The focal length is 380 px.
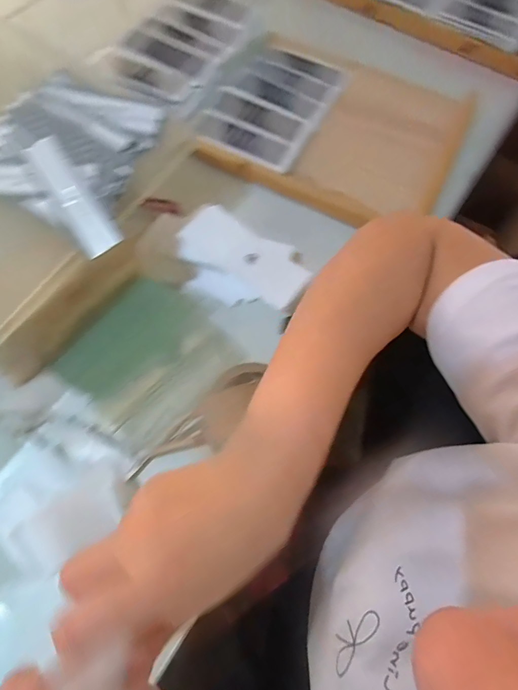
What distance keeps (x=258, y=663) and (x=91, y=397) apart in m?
0.343

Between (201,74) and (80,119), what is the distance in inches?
9.36

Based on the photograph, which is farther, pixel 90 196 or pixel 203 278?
pixel 203 278

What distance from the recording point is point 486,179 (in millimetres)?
1143

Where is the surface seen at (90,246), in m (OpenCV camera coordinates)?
(-0.146, -0.085, 0.332)

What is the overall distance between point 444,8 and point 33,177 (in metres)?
0.713

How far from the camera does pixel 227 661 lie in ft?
1.370

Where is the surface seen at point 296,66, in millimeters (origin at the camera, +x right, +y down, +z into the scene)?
(57, -424, 582)

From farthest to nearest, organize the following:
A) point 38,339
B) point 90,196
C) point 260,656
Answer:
point 260,656, point 38,339, point 90,196

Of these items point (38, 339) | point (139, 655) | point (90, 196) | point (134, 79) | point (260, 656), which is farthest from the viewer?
point (134, 79)

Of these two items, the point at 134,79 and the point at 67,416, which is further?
the point at 134,79

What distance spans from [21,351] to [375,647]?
38.0 centimetres

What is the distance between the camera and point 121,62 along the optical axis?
1.635 ft

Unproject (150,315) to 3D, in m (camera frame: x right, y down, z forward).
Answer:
(-0.124, -0.034, 0.437)

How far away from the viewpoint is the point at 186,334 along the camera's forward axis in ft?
1.445

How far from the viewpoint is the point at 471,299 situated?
26.1cm

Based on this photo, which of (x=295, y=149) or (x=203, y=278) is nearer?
(x=203, y=278)

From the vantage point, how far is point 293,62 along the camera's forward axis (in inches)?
22.98

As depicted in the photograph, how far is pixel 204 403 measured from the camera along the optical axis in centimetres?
36.7

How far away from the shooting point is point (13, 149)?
13.55 inches

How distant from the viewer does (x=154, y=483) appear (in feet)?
0.679

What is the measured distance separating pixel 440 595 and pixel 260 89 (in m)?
0.624

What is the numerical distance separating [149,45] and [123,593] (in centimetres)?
63.7
